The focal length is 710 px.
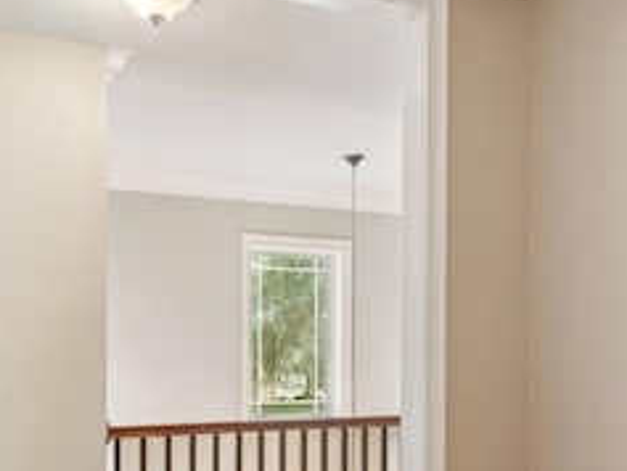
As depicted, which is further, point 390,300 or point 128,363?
point 390,300

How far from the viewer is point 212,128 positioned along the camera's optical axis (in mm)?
5132

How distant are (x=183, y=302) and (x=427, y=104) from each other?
419 cm

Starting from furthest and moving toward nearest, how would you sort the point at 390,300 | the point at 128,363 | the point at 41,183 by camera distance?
the point at 390,300 → the point at 128,363 → the point at 41,183

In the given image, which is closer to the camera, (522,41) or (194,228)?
(522,41)

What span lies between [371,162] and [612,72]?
367cm

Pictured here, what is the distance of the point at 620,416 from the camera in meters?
2.46

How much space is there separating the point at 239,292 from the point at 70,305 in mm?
3508

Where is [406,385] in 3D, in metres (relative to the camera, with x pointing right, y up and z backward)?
(0.34, -0.57, -2.67)

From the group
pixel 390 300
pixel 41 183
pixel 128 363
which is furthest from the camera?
pixel 390 300

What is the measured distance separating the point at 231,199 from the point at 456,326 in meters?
4.35

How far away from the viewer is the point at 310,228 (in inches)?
283

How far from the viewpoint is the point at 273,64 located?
12.8 ft

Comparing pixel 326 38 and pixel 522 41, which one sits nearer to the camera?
pixel 522 41

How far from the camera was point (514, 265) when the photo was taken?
9.37 feet

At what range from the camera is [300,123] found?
16.4 feet

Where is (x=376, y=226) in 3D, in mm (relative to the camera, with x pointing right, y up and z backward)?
(615, 42, -7589)

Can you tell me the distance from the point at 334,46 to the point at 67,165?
1.41 metres

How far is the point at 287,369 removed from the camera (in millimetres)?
6922

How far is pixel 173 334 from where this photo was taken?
20.8 feet

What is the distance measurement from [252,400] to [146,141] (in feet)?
8.68

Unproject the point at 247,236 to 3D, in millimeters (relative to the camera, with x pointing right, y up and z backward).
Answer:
(-658, -50, -6821)

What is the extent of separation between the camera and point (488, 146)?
9.40 ft
